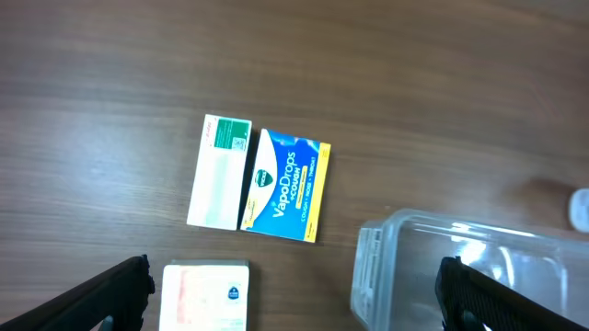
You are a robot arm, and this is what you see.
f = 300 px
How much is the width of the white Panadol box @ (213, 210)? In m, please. 0.05 m
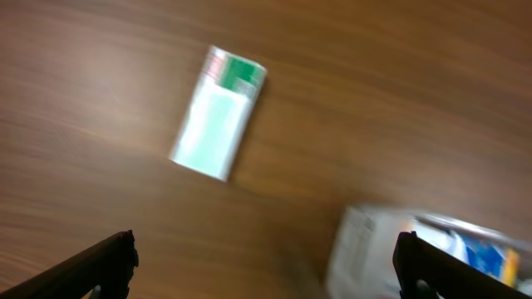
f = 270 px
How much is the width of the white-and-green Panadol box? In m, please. 0.05 m
